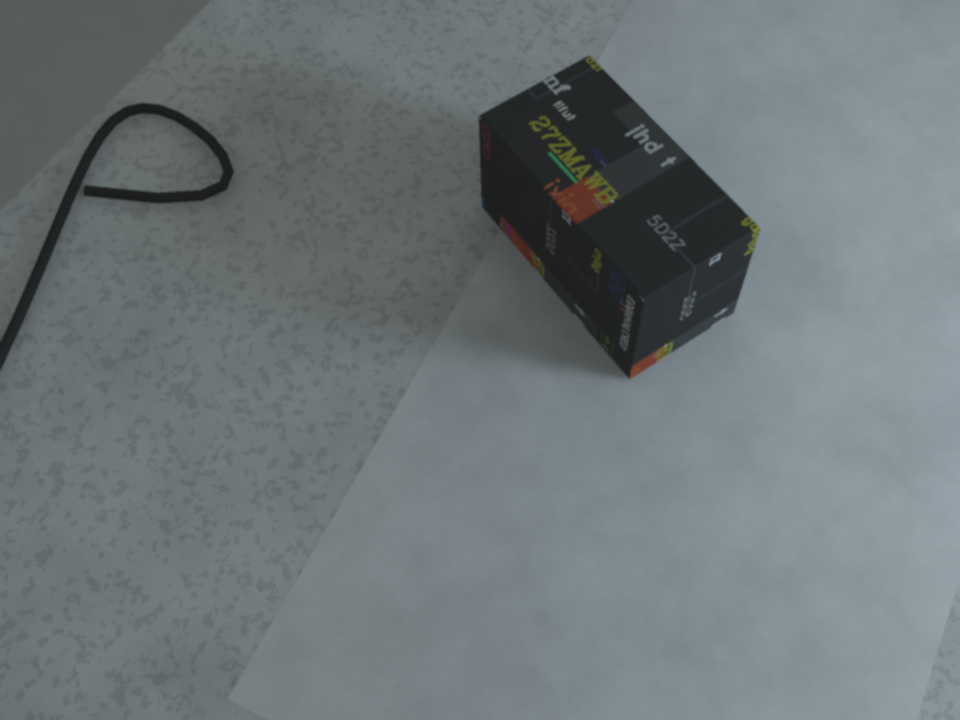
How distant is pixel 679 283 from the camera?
525 millimetres

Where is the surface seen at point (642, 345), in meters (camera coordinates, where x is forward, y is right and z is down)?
(0.555, 0.076, -0.007)

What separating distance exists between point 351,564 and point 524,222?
0.19 meters

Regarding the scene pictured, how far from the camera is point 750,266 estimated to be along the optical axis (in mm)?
611

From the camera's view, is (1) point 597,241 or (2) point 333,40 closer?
(1) point 597,241

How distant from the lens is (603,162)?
552 mm

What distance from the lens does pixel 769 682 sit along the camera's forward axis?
50.8cm

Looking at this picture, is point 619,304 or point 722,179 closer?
point 619,304

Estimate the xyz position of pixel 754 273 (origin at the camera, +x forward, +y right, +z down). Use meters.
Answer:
(0.609, 0.140, -0.044)

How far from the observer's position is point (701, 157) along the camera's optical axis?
25.40 inches

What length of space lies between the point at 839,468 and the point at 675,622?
10.9cm

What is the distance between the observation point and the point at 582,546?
0.54m

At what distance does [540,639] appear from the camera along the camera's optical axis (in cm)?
51.9

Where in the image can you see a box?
(613, 214)

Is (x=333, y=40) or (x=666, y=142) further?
(x=333, y=40)

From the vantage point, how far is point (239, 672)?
516 millimetres

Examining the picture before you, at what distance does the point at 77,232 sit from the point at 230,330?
0.11 metres

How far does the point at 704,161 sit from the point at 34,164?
145.3cm
